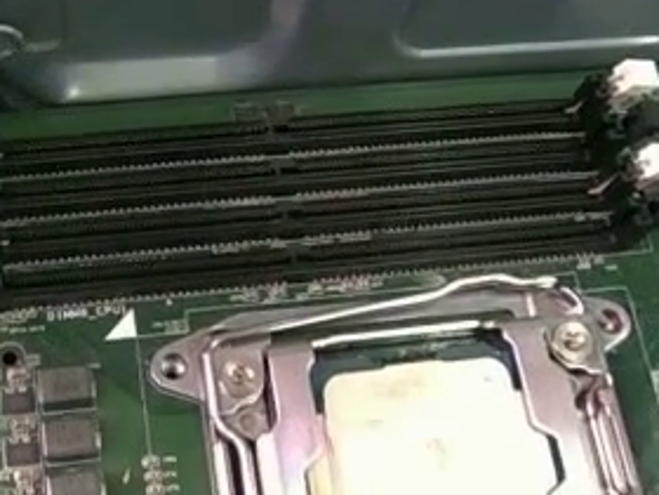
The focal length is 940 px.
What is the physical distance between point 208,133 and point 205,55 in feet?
0.058

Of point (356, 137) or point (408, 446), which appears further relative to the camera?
point (356, 137)

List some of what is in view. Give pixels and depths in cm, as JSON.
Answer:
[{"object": "cpu cover", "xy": [594, 444], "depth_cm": 19.2}]

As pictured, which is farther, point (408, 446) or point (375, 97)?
point (375, 97)

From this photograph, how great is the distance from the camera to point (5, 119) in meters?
0.198

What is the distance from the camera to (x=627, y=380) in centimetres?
20.6

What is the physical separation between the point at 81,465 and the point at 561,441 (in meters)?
0.094

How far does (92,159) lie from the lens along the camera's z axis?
0.639 feet

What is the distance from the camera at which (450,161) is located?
21.3 cm

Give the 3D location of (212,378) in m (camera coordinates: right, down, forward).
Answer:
(-0.023, 0.026, 0.182)

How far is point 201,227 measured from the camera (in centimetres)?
19.6

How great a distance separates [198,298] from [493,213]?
0.067 m

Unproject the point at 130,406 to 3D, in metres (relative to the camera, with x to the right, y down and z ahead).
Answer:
(-0.039, 0.031, 0.180)

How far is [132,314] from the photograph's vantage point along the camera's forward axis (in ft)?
0.616

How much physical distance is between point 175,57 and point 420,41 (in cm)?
5.4

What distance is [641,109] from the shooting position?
0.213 meters

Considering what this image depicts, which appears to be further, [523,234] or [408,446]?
[523,234]

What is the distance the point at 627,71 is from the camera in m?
0.215
